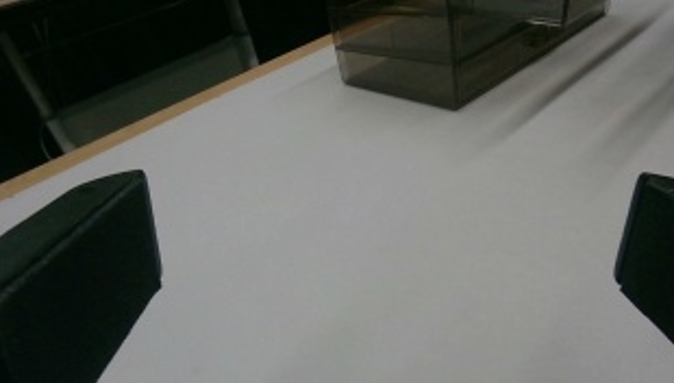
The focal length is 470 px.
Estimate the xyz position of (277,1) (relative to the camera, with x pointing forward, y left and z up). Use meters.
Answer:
(2.169, 0.268, 0.861)

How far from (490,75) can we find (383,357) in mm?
258

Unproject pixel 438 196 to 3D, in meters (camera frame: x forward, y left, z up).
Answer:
(0.266, -0.058, -0.003)

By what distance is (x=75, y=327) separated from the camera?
6.8cm

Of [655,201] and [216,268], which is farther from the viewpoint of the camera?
[216,268]

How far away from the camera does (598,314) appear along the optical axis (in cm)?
17.7

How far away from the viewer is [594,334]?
17.1cm

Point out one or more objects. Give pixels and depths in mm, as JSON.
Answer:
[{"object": "box", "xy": [457, 20], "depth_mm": 321}]

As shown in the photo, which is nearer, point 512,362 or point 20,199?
point 512,362

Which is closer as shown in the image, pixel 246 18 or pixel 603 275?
pixel 603 275

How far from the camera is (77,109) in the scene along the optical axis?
1595mm

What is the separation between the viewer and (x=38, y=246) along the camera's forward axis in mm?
65

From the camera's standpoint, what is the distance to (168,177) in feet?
1.20

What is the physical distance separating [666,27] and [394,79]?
0.25 meters

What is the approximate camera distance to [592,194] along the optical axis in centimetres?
23.8

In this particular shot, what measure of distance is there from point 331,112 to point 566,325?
0.27 metres

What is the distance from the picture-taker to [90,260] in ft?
0.24

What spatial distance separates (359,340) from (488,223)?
0.09 meters
